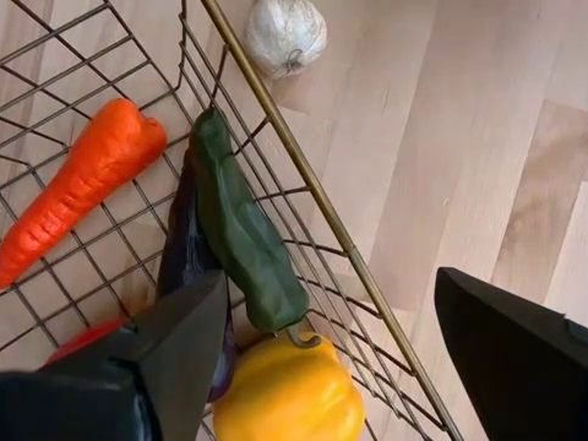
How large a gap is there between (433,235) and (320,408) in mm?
144

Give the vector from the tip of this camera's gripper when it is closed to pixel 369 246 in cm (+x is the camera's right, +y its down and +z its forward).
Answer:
(4.3, 0.0, 17.1)

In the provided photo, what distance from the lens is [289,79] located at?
0.262m

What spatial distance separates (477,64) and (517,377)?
0.259 metres

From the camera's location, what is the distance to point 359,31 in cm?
26.4

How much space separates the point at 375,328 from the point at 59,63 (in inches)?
10.79

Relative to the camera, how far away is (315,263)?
0.906 feet

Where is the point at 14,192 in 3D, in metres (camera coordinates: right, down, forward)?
(-0.179, -0.018, 0.252)

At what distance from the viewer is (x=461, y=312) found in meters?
0.092

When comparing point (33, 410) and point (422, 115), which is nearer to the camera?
point (33, 410)

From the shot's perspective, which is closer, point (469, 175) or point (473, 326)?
point (473, 326)

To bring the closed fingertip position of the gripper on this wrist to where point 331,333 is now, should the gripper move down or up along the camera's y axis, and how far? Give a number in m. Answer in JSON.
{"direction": "down", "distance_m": 0.062}

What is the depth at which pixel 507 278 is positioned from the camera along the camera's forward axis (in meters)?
0.294

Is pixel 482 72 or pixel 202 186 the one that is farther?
pixel 482 72

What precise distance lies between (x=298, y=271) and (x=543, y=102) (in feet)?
0.701

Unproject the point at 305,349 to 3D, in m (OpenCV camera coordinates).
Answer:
(0.007, 0.074, 0.229)

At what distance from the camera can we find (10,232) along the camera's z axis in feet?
0.757

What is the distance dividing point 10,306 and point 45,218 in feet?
0.262

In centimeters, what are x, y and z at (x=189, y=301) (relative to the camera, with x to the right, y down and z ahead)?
(-2.2, 1.7, 8.2)

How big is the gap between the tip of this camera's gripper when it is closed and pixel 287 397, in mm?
124

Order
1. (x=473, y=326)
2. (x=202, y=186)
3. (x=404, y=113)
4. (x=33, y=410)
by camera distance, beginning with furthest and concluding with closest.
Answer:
1. (x=404, y=113)
2. (x=202, y=186)
3. (x=473, y=326)
4. (x=33, y=410)

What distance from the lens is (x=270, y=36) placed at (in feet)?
0.718

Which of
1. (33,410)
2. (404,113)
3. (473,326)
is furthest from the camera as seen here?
(404,113)

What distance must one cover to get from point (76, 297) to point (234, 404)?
0.437ft

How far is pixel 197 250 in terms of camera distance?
21.1 centimetres

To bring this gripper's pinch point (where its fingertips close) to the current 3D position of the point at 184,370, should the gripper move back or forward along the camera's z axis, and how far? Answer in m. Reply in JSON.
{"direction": "back", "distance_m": 0.035}

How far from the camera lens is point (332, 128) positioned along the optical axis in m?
0.268
